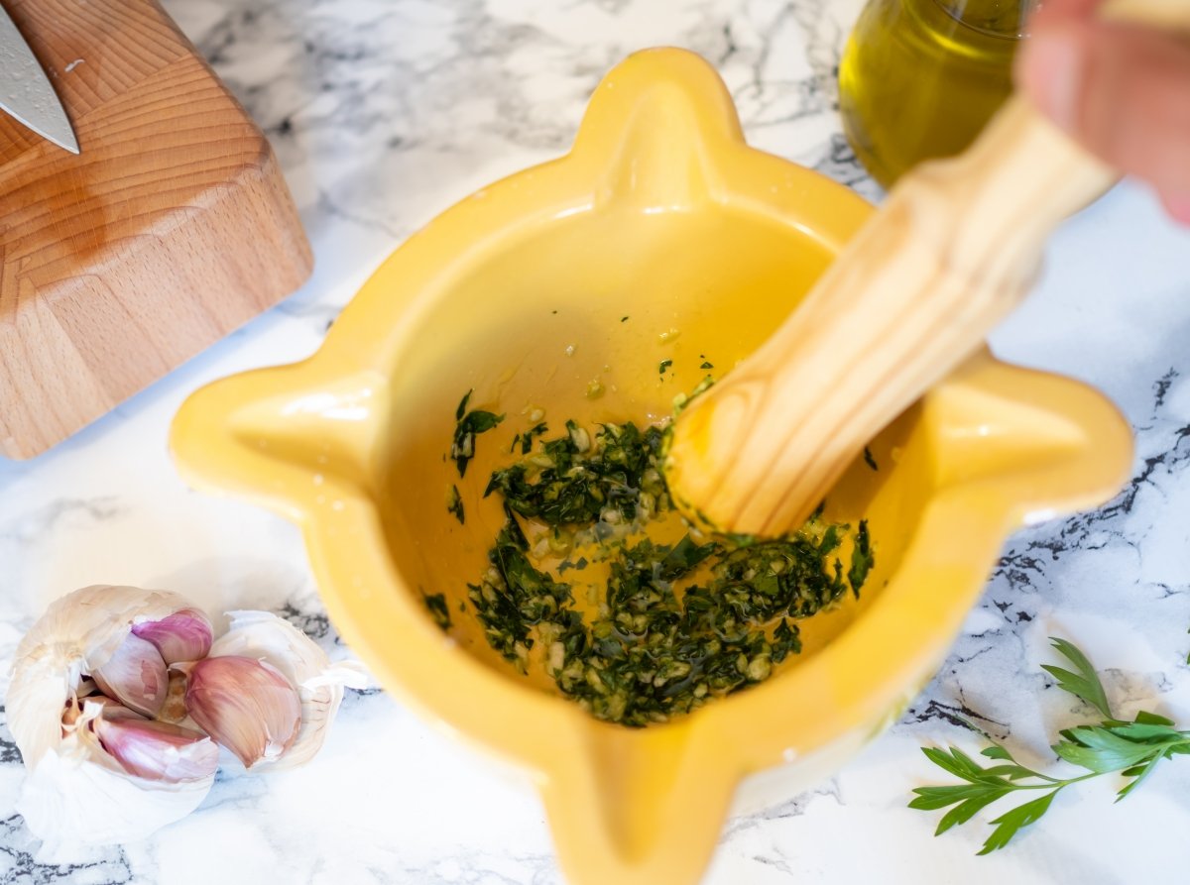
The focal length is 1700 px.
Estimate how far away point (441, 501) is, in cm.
27.9
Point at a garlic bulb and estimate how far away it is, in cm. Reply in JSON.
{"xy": [154, 711], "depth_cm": 29.6}
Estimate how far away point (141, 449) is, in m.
0.335
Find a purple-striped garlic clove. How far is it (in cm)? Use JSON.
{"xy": [156, 748], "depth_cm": 28.6}
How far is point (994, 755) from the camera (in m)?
0.291
